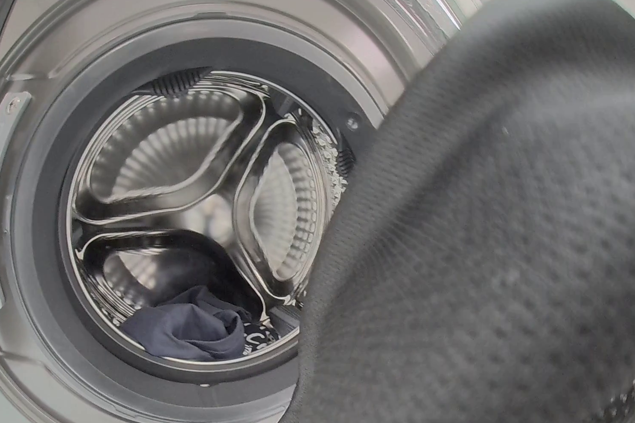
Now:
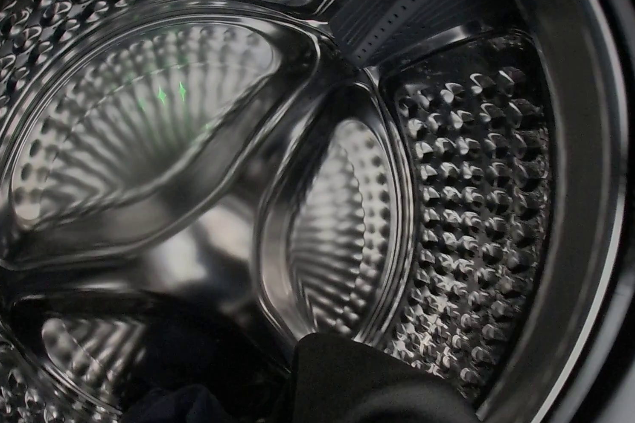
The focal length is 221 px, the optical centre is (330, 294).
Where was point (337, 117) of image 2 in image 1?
[277, 141]
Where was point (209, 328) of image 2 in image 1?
[210, 254]
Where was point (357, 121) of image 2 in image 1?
[289, 142]
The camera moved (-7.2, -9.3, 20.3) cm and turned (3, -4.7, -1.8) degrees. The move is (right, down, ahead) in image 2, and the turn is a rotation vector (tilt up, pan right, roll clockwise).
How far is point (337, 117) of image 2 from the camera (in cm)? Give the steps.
Same point in image 1: (277, 141)
Lens distortion: too large to triangulate
Depth ~ 19.5 cm
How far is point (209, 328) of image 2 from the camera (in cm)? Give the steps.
Same point in image 1: (210, 254)
Lens distortion: too large to triangulate
Depth ~ 19.4 cm
